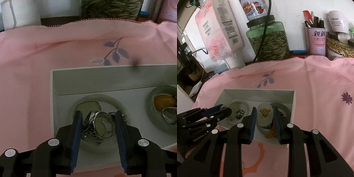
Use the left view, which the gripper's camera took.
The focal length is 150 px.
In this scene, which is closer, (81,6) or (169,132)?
(169,132)

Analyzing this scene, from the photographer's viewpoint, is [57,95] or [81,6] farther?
[81,6]

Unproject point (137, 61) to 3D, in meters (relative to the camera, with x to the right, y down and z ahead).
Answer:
(0.080, -0.043, 0.224)

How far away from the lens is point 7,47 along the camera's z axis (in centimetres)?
19.2

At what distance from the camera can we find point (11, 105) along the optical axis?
160 millimetres

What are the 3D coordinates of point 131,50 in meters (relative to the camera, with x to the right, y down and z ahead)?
(0.075, -0.066, 0.238)

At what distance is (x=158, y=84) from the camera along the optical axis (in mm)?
185

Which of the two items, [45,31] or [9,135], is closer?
[9,135]

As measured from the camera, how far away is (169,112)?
15.3 cm

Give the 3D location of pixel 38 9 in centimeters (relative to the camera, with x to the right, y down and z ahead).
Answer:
(-9.2, -13.7, 21.8)

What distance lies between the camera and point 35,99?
167 millimetres

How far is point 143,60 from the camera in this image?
0.227 meters

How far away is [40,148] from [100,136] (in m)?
0.067

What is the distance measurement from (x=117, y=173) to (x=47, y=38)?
19.2 centimetres

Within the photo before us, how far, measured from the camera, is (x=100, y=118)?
13.6 centimetres

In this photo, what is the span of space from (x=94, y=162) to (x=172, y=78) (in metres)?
0.152

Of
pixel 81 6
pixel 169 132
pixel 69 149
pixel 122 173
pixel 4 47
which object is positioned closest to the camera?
pixel 69 149

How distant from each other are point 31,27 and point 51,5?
0.401 feet

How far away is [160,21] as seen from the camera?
0.946 ft

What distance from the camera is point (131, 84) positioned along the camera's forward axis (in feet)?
0.582

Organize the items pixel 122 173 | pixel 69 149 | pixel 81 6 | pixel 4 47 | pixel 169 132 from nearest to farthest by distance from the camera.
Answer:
pixel 69 149 → pixel 122 173 → pixel 169 132 → pixel 4 47 → pixel 81 6

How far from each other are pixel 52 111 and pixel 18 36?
0.144 meters
